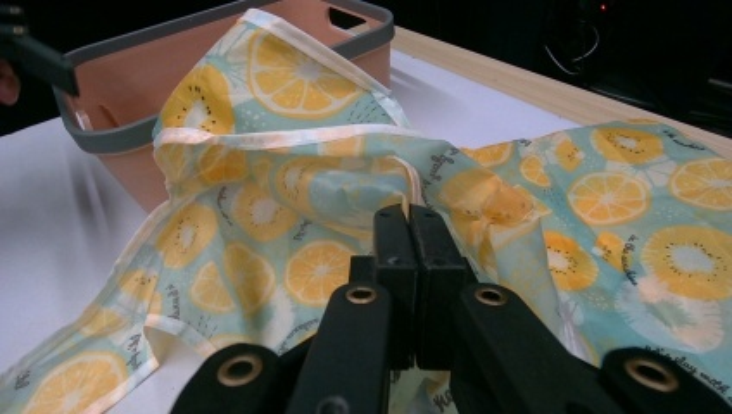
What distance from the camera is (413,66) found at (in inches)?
17.70

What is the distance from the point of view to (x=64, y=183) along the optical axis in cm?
35.3

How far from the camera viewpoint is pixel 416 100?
392 mm

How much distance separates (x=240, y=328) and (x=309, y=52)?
152 millimetres

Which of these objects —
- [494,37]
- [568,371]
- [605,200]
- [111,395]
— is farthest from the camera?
[494,37]

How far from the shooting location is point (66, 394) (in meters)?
0.205

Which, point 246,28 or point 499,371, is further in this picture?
point 246,28

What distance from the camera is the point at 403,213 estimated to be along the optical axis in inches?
4.77

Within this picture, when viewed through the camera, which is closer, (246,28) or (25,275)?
(246,28)

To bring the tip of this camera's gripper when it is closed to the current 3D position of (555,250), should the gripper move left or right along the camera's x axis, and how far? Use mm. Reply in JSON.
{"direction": "right", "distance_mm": 113}

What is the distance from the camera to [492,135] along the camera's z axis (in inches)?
13.20

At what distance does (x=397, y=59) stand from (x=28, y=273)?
419mm

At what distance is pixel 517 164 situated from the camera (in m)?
0.296

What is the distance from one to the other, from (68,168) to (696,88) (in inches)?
64.53

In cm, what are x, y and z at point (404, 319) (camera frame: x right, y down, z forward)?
(0.9, 2.5, 8.1)

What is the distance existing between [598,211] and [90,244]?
0.378 m

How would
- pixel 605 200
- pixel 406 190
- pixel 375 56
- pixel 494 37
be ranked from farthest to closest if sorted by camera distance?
pixel 494 37 > pixel 375 56 > pixel 605 200 > pixel 406 190

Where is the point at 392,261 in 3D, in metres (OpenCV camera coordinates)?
(0.006, 0.012, 0.082)

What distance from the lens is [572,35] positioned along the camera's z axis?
147.0cm

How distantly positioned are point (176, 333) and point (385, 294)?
18.5 centimetres

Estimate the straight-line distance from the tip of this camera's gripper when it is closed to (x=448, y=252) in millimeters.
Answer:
31

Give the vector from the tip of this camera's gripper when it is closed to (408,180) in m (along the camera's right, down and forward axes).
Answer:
(0.008, -0.017, 0.034)

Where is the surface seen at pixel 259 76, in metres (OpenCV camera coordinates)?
(-0.048, -0.060, 0.171)

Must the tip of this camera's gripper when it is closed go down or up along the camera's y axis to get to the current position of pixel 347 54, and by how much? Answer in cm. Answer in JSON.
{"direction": "up", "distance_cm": 13.1}

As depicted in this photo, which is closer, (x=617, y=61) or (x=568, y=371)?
(x=568, y=371)

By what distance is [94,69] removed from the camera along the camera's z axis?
32.8 centimetres

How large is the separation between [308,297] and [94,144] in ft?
0.555
